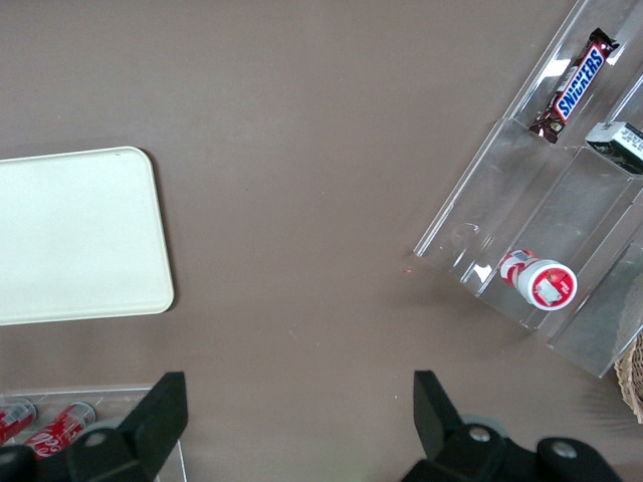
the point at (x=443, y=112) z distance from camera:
55.8 centimeters
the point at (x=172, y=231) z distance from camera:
61.4 centimeters
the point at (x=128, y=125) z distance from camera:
59.0 centimeters
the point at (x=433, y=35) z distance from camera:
54.0 centimeters
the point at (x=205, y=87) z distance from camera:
57.3 centimeters
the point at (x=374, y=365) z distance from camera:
63.5 centimeters
